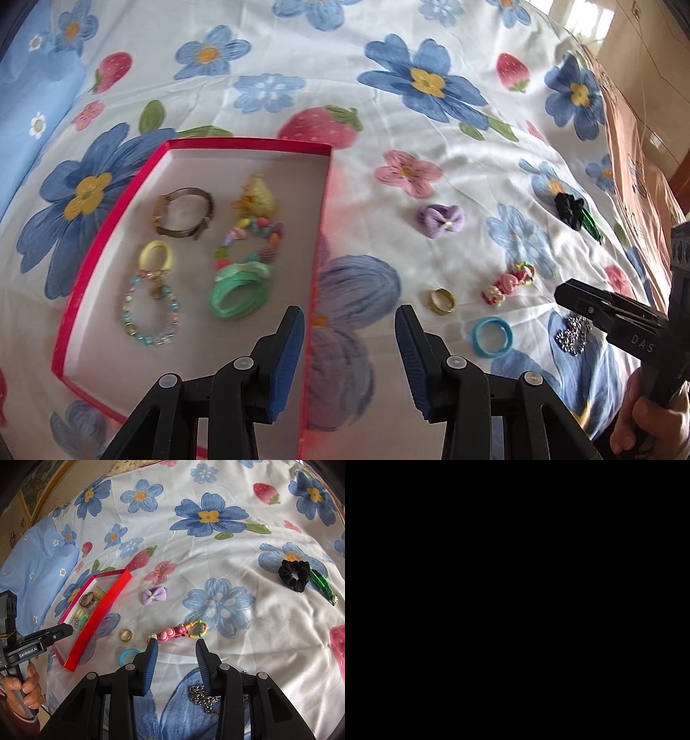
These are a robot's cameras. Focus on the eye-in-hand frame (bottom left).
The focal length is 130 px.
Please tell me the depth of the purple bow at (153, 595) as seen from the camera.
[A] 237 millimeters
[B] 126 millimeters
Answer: [A] 237 millimeters
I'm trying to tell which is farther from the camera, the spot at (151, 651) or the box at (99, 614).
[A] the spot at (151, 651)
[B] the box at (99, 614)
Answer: [B] the box at (99, 614)
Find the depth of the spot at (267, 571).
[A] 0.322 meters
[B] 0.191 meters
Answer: [B] 0.191 meters
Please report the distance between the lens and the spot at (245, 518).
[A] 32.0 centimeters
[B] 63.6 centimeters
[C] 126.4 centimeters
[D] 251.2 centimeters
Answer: [A] 32.0 centimeters
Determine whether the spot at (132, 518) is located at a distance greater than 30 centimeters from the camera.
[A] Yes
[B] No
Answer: [A] Yes
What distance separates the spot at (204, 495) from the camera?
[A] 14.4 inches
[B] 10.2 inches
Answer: [A] 14.4 inches
